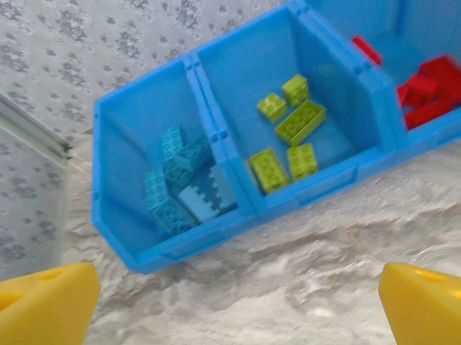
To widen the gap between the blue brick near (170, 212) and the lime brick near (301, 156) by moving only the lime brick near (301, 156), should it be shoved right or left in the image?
right
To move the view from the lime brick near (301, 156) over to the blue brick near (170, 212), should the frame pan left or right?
left
